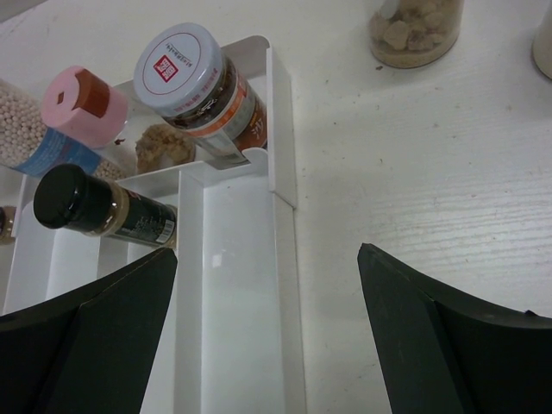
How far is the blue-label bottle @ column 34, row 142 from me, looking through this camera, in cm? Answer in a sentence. The distance between the lens and the blue-label bottle @ column 34, row 142 is 24.8 cm.
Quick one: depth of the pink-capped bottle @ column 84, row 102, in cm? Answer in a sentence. From the lens, the pink-capped bottle @ column 84, row 102 is about 21.6 cm away.
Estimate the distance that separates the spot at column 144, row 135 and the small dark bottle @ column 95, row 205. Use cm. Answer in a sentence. The Euclidean distance from the spot at column 144, row 135 to the small dark bottle @ column 95, row 205 measures 14.1 cm.
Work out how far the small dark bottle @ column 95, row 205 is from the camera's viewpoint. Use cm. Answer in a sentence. Seen from the camera, the small dark bottle @ column 95, row 205 lies at a depth of 20.5 cm.
